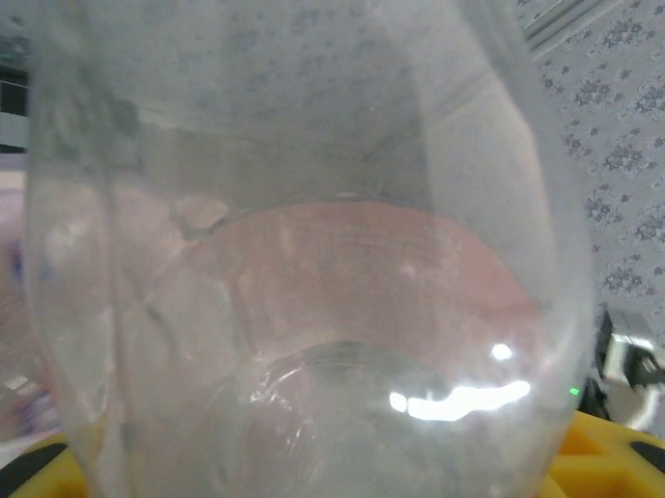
> Need depth of pixel (530, 59) from the camera. [inches]
27.4
> Which is the closer of the two, pixel (638, 410) or pixel (594, 287)?
pixel (638, 410)
> Can you tell if pixel (544, 145) is more than 10 inches away from the camera?
yes
